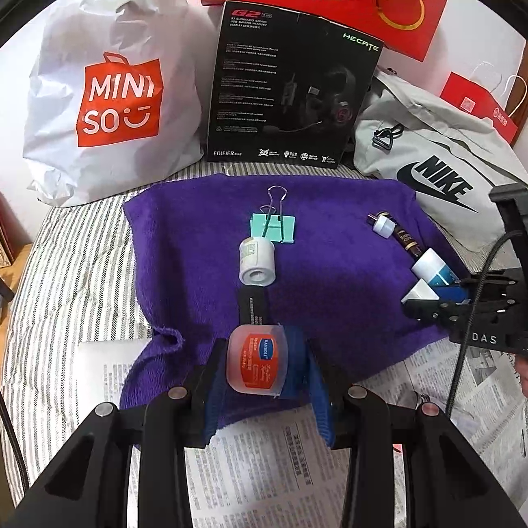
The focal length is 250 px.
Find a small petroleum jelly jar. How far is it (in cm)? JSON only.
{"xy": [257, 349], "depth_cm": 10.8}
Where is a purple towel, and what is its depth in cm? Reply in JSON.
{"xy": [341, 284], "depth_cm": 22.7}
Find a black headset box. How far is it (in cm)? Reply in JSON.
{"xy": [293, 74], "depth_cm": 22.9}
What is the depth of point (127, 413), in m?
0.070
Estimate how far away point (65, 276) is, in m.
0.186
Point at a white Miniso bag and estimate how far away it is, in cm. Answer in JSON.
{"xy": [113, 122], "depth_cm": 16.3}
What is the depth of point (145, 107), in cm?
16.7
